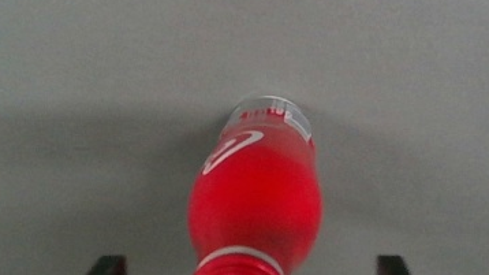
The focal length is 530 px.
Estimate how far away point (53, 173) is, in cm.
30.8
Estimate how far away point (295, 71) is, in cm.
29.7
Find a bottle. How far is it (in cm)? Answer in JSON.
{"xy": [254, 211], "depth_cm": 15.9}
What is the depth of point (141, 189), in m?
0.31
